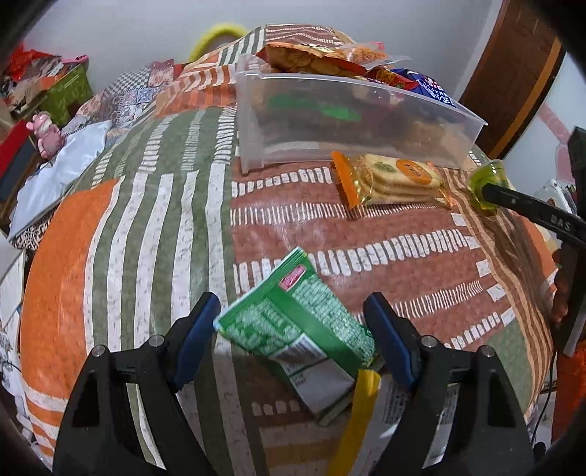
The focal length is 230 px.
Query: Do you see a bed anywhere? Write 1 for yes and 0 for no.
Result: 1
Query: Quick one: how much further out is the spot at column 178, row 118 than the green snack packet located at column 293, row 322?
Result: 101 millimetres
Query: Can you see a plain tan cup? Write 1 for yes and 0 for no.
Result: 0
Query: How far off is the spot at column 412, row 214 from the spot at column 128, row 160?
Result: 248 millimetres
